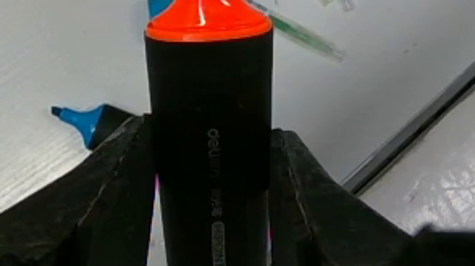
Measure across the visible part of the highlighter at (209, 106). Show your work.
Physical span ~ 2.6 cm
Edge pixels: (151, 106), (270, 106)
Span in pixels = 270 - 151 = 119 px
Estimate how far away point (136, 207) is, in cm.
9.3
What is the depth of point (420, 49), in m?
0.403
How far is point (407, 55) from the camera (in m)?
0.401
